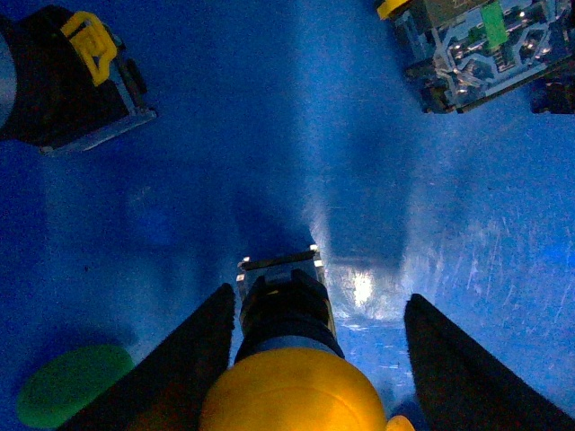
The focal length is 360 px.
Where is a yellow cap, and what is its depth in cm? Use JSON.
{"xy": [294, 388], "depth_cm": 6.3}
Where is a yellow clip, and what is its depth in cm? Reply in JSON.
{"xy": [84, 30], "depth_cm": 9.0}
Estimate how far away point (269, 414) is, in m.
0.061
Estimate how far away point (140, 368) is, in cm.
6.8
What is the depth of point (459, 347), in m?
0.076
